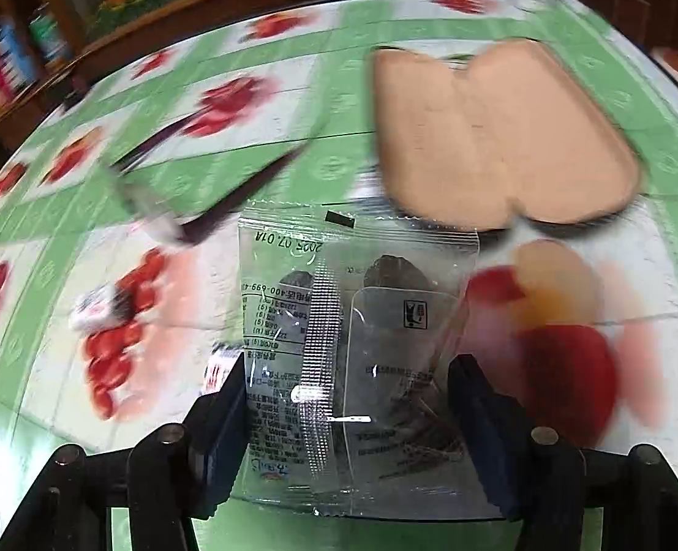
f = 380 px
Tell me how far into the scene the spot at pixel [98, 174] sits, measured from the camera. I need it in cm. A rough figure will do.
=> 27
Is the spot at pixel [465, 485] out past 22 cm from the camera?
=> no
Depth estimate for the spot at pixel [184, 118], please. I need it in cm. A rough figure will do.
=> 28
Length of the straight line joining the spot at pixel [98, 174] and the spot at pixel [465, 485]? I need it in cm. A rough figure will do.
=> 34
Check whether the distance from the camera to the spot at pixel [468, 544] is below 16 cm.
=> yes
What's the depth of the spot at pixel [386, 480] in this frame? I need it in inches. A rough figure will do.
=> 4
